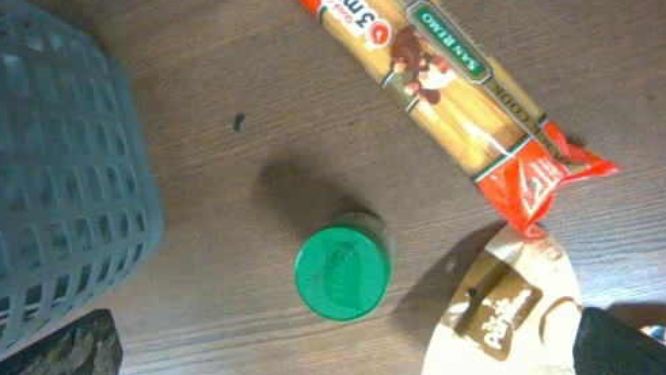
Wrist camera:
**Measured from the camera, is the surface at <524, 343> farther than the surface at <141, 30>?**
No

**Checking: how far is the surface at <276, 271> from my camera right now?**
Around 15.9 inches

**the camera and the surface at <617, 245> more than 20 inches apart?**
No

